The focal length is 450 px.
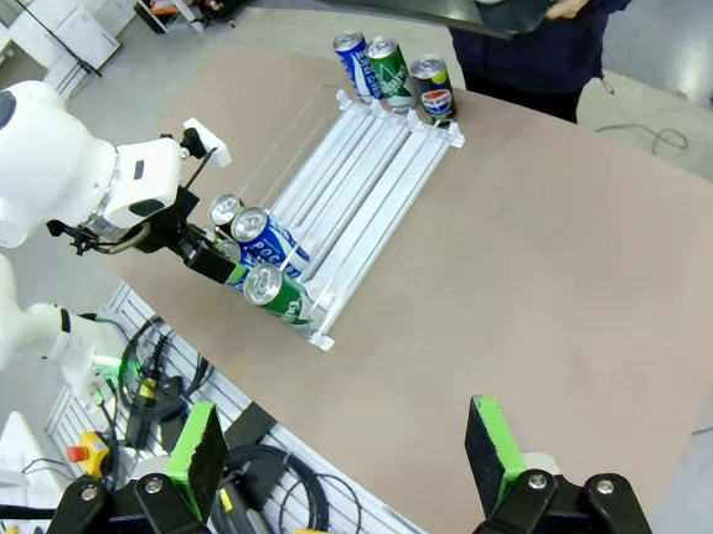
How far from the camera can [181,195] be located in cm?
43.3

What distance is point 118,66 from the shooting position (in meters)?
3.11

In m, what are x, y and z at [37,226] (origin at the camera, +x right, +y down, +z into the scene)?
(-0.294, -0.038, 0.343)

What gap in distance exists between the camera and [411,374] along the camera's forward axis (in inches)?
22.12

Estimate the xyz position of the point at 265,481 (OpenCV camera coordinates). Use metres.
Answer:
(-0.156, 0.369, 0.708)

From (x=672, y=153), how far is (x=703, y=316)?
51.23 inches

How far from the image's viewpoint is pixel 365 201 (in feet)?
2.22

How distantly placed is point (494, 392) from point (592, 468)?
6.17 inches

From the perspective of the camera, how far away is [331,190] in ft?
2.32

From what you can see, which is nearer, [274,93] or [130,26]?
[274,93]

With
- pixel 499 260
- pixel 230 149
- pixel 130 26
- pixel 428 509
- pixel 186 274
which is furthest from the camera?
pixel 130 26

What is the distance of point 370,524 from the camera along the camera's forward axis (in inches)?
25.07

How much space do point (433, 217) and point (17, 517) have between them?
3.390 ft

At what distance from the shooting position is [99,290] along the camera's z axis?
216.7 centimetres

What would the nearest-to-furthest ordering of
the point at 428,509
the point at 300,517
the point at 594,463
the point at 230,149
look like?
1. the point at 594,463
2. the point at 428,509
3. the point at 300,517
4. the point at 230,149

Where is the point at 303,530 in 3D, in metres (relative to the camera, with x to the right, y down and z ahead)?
(-0.082, 0.404, 0.608)

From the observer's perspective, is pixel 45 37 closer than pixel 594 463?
No

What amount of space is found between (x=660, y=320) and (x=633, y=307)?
41 mm

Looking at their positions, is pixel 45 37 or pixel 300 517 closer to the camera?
pixel 300 517

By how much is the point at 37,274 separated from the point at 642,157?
320.1cm

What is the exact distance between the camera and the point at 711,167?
1.30 metres

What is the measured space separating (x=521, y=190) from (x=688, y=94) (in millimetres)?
1554

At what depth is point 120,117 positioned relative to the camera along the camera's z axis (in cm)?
272.8
